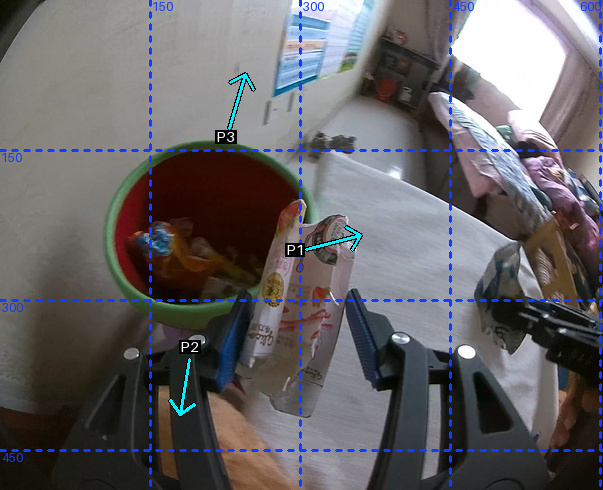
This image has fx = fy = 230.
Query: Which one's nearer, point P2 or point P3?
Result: Point P2
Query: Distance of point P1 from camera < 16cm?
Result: No
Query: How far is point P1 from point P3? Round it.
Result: 47cm
